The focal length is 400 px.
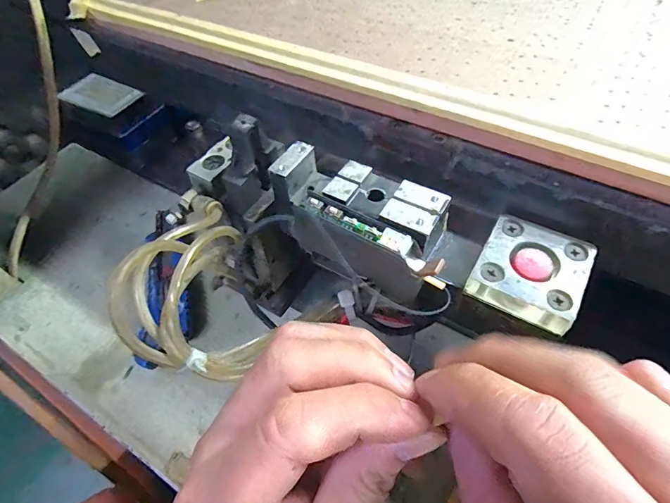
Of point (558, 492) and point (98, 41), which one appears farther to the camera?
point (98, 41)

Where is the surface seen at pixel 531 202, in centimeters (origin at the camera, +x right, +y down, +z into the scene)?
(8.7, -2.2, 17.6)

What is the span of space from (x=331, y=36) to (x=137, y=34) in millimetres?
130

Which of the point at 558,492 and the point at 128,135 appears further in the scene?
the point at 128,135

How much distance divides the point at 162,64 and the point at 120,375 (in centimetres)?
22.2

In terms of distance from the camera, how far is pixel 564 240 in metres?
0.167

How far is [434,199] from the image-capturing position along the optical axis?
16.8cm

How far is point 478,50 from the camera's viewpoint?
204 mm

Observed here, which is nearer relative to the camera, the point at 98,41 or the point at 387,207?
the point at 387,207

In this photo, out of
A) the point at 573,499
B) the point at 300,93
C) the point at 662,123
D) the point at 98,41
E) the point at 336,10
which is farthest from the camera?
the point at 98,41

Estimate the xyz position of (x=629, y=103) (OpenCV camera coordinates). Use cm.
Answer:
(12.7, -6.4, 17.1)

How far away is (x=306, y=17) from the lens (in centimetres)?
23.8

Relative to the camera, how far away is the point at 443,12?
0.233 metres

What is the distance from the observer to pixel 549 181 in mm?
168

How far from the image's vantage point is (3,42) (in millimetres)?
465

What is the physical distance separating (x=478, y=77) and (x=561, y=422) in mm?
155

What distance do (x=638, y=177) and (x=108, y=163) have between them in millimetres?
458

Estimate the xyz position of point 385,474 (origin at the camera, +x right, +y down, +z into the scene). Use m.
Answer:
(0.017, 0.077, 0.138)

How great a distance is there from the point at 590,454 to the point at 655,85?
17.2 cm

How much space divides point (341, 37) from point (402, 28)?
1.35 inches

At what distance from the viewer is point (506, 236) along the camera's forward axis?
17.0cm

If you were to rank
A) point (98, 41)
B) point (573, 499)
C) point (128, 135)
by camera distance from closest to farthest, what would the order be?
point (573, 499)
point (98, 41)
point (128, 135)

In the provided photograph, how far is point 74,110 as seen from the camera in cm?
51.0
